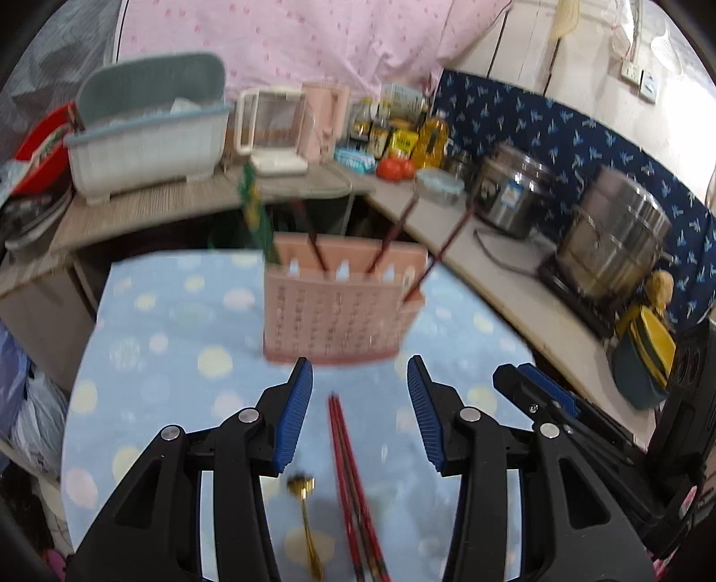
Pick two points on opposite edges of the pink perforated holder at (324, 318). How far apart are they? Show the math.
Actual size ≈ 15.6 cm
Opposite edges: (340, 363), (347, 237)
Apparent size = sqrt((347 - 340)^2 + (363 - 237)^2) = 126 px
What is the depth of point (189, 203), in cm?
45.4
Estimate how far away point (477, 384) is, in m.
0.37
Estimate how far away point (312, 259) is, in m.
0.30
